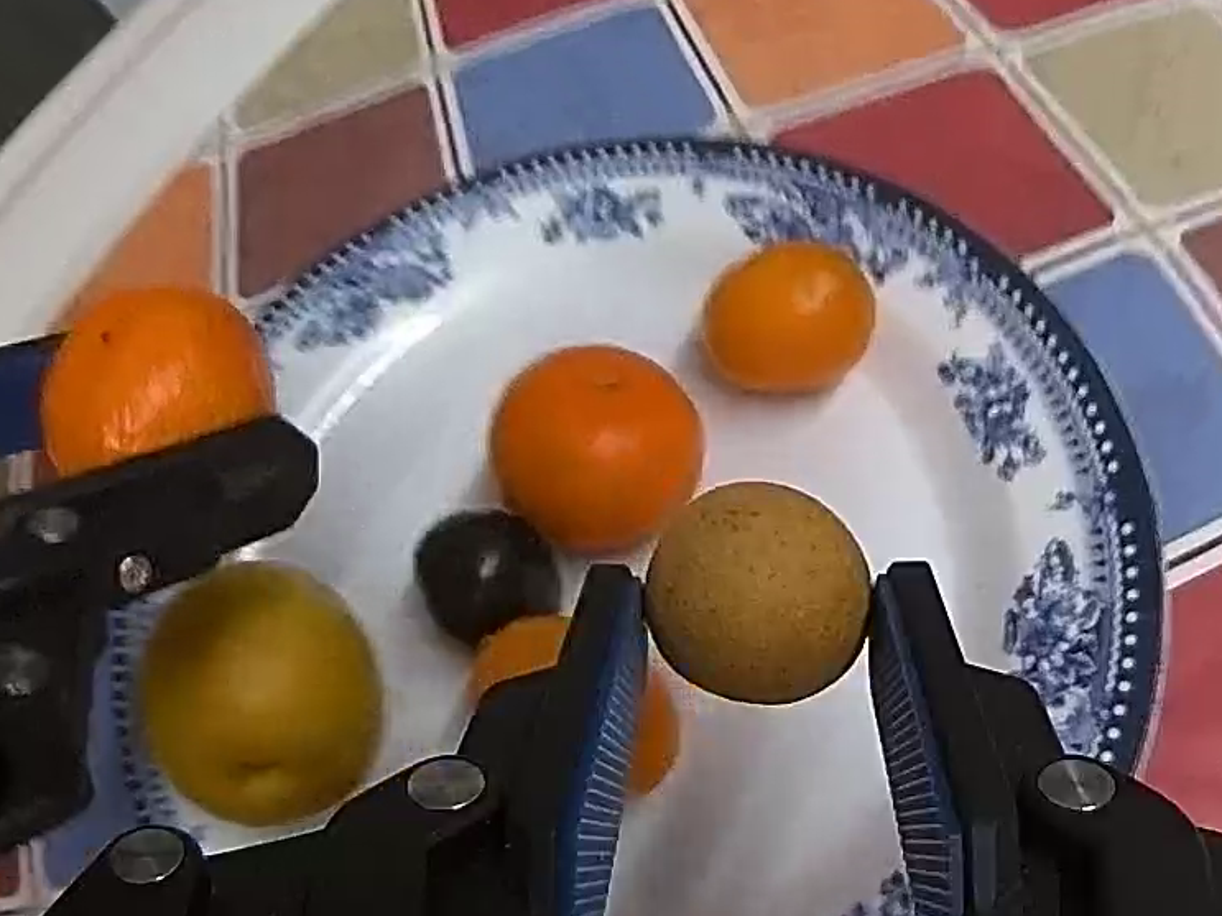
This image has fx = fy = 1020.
**Question:** If the small yellow fruit at pixel (262, 707) got shoved toward the small brown round fruit at pixel (755, 573), would it move to the right from the camera's view?
**Answer:** yes

**Question:** Moving from the dark small fruit at pixel (481, 566) to the small brown round fruit at pixel (755, 573), does the horizontal pixel coordinate increase?
**Answer:** yes

**Question:** With view-space z negative in front of the camera, would the dark small fruit at pixel (481, 566) or the small brown round fruit at pixel (755, 573) have a z of greater magnitude? Answer the small brown round fruit at pixel (755, 573) or the dark small fruit at pixel (481, 566).
**Answer:** the dark small fruit

**Question:** If the dark small fruit at pixel (481, 566) and the small yellow fruit at pixel (262, 707) were swept rightward together in the camera's view, which of the dark small fruit at pixel (481, 566) or the small yellow fruit at pixel (262, 707) would be at the back, liable to be bumped from behind?
**Answer:** the small yellow fruit

